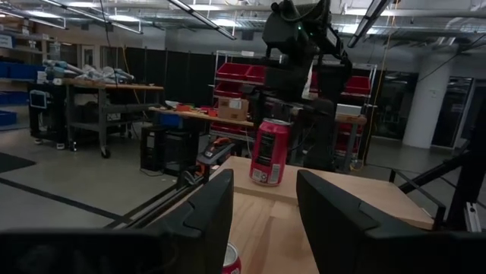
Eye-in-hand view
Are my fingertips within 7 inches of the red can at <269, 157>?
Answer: No
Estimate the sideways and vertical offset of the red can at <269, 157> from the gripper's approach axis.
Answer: Right: 1.3 inches, then down: 5.2 inches
